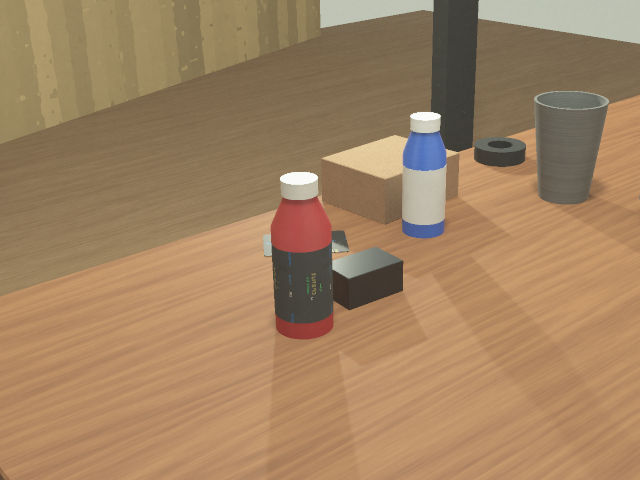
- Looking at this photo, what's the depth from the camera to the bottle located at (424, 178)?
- About 898mm
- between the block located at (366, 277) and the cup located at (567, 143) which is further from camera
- The cup
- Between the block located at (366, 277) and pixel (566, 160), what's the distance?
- About 319mm
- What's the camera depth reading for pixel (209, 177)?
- About 3585mm
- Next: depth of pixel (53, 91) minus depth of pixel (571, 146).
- About 3325mm
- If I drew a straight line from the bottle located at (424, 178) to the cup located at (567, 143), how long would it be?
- About 180mm
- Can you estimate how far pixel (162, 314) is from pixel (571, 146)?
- About 477mm
